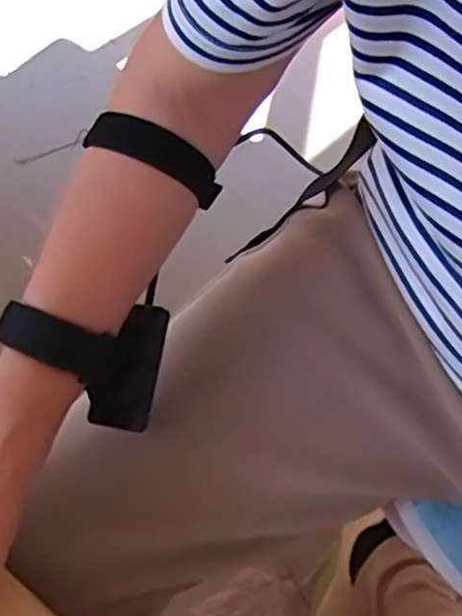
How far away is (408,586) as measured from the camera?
2.147 feet

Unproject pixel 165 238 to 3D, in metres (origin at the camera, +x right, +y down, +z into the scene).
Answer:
(-0.035, -0.037, 0.355)

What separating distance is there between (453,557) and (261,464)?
0.509 ft

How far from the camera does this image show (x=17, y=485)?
32.4 cm

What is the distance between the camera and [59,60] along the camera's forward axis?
126.8cm

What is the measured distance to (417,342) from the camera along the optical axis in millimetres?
408

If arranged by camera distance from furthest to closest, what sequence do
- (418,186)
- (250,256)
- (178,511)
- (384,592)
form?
(384,592) > (250,256) > (178,511) > (418,186)

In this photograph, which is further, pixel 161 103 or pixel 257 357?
pixel 257 357

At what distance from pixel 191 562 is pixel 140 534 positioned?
40 millimetres

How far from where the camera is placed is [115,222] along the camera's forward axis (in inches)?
13.35

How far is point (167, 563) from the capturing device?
0.416 meters

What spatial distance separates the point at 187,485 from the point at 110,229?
16.3 centimetres

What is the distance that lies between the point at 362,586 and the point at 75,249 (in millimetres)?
510

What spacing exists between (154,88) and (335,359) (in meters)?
0.193

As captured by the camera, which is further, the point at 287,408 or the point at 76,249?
the point at 287,408

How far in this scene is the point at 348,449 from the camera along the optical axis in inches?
16.29

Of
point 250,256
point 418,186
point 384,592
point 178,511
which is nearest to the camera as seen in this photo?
point 418,186

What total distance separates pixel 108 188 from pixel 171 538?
0.209 m

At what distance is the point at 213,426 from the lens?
41.0 centimetres

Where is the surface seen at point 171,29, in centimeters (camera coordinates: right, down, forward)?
(-2.9, -13.4, 30.8)

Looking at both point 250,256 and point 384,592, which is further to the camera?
point 384,592

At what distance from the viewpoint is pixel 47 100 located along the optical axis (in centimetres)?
129.2

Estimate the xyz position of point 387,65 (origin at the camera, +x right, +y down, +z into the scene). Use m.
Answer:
(0.068, -0.104, 0.277)
